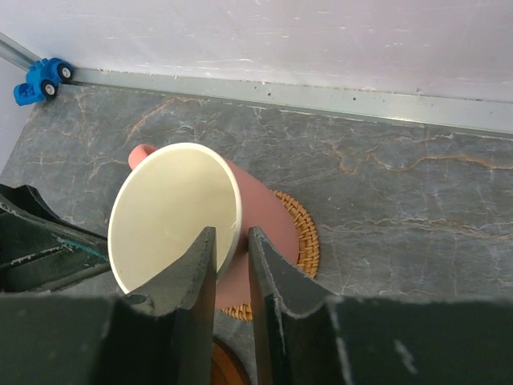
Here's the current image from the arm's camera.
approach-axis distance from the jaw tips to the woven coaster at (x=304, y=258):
3.4 cm
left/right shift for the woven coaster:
Right: 4.8 cm
